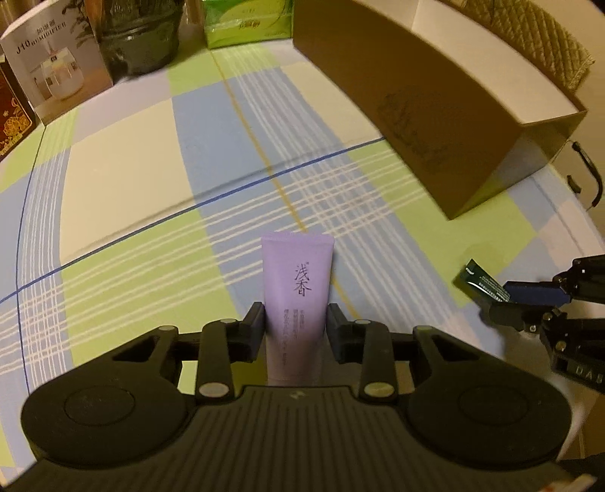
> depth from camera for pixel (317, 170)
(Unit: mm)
244 millimeters
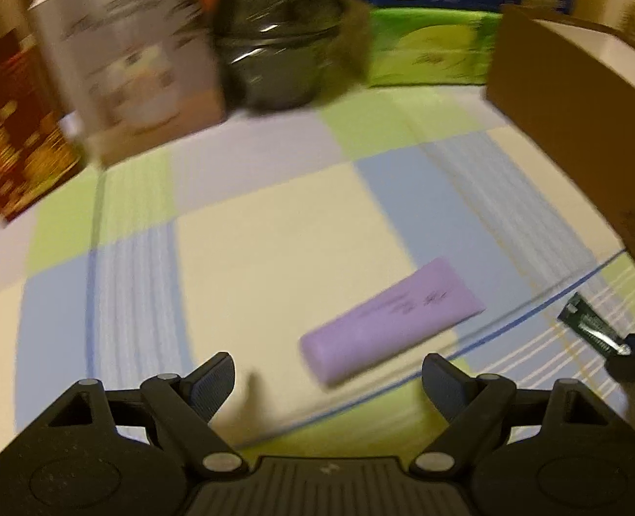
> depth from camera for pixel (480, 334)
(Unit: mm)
197 millimeters
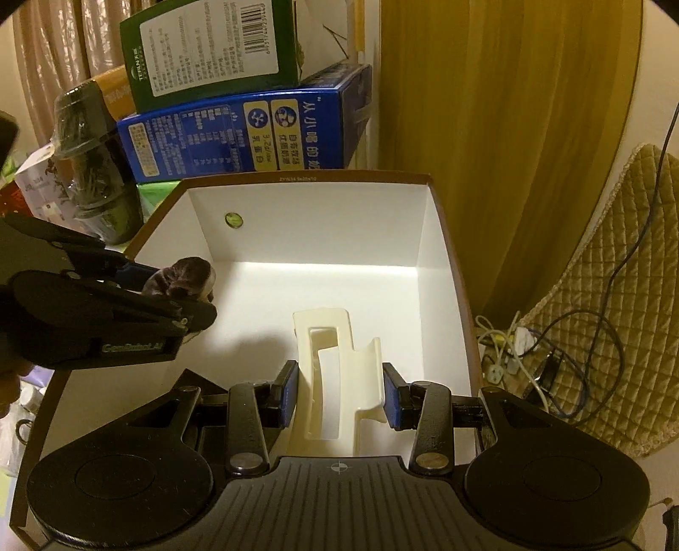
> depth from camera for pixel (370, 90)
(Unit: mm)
384 millimeters
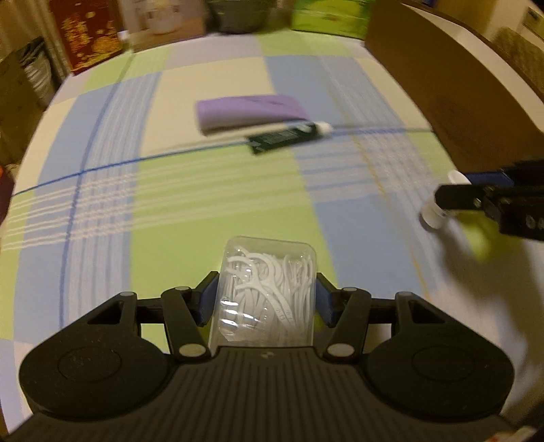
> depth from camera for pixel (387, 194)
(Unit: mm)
210 millimeters
